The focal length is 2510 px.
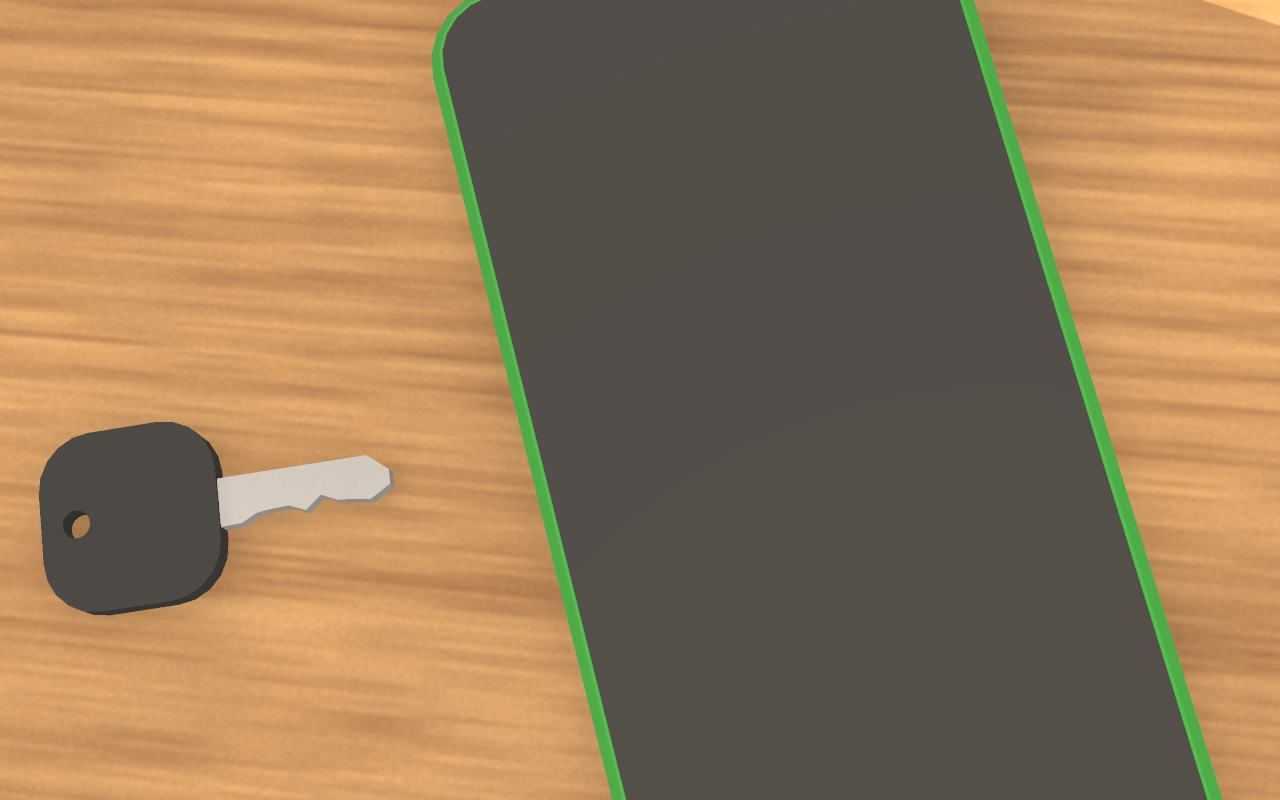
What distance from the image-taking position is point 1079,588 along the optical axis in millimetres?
327

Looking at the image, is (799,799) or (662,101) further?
(662,101)

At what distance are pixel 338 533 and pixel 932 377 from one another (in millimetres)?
86

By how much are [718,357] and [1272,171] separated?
8.1 cm

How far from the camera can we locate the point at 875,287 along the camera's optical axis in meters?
0.340

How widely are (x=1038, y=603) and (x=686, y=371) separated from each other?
5.7 cm

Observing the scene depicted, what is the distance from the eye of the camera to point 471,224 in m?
0.352

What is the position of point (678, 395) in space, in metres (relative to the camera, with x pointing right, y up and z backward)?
(0.005, 0.001, -0.341)

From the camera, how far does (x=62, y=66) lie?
0.374m

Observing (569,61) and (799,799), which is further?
(569,61)

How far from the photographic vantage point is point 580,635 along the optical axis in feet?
1.100

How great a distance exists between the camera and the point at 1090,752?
1.057ft

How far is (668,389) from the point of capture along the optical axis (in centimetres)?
34.1

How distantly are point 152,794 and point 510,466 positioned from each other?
0.067m

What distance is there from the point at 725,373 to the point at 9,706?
11.1 centimetres

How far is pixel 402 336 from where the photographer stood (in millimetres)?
357

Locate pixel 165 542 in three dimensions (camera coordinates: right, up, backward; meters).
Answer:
(-0.066, -0.020, -0.351)

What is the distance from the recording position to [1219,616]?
1.089 feet

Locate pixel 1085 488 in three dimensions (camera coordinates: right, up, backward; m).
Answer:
(0.059, -0.012, -0.330)

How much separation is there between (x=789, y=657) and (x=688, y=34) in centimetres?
8.9
